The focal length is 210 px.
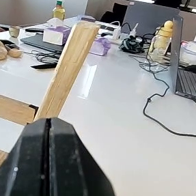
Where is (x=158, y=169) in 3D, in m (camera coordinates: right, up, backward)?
(0.104, -0.127, -0.387)

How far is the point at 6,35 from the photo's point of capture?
0.93 metres

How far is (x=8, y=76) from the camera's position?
1.853 feet

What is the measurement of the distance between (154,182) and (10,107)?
0.27 meters

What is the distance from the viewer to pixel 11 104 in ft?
0.63

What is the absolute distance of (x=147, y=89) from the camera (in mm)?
731

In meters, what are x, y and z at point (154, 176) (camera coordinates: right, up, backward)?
(0.092, -0.133, -0.369)

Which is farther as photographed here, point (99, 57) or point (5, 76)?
point (99, 57)

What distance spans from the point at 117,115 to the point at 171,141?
4.98 inches

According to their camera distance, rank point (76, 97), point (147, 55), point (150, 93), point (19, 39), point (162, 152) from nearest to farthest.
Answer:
point (162, 152) < point (76, 97) < point (150, 93) < point (19, 39) < point (147, 55)

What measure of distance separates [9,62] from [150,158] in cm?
52.0

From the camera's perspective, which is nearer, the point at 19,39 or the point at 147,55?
the point at 19,39

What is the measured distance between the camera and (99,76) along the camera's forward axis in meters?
0.74

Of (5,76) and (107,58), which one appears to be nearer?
(5,76)

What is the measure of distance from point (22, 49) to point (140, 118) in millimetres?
540

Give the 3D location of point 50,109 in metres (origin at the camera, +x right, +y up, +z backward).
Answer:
(-0.042, -0.010, -0.178)

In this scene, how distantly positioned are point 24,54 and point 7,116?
25.00 inches

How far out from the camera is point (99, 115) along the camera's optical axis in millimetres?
502

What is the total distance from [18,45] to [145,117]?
0.59 meters

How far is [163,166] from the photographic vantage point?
39.9 cm

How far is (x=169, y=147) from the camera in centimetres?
46.2

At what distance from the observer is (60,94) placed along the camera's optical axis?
17.6cm

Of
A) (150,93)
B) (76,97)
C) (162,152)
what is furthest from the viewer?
(150,93)
